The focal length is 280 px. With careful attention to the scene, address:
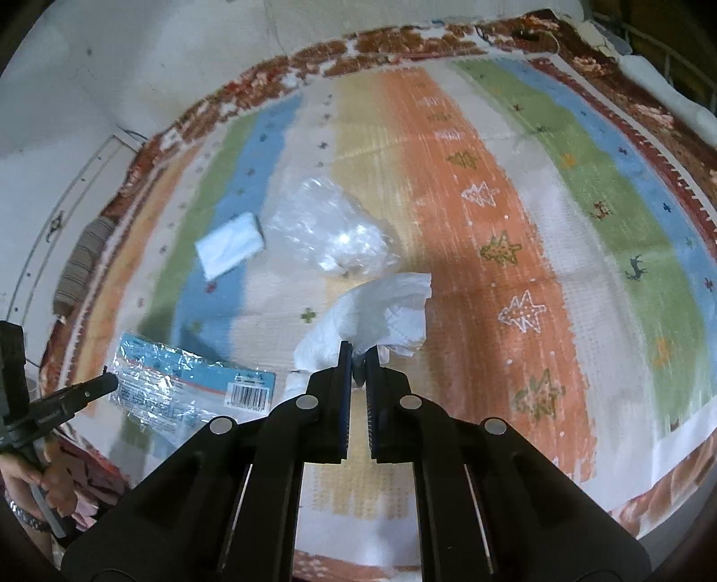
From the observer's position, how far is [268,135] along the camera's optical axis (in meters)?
0.498

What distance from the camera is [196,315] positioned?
29.9cm

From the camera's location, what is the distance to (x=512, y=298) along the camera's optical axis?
201 millimetres

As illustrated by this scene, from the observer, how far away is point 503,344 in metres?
0.186

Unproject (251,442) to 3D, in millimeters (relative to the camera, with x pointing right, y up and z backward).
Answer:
(-29, -45, -64)

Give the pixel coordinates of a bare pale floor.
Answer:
(89, 67)

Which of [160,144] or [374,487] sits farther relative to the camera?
[160,144]

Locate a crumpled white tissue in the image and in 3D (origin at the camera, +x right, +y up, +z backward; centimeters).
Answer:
[381,309], at (1.2, -1.3, -13.3)

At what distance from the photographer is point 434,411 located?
7.4 cm

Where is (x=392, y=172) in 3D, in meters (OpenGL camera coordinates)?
(0.045, 0.136, -0.317)

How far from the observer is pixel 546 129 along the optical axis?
0.286m

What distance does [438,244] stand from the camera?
249 mm

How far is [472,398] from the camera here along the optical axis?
174 mm

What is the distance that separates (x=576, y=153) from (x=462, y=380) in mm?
335

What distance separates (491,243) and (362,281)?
0.126 metres

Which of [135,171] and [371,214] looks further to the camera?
[135,171]

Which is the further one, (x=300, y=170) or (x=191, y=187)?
(x=191, y=187)

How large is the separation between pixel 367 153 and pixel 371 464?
36.1 cm

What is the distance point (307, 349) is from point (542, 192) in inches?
11.12
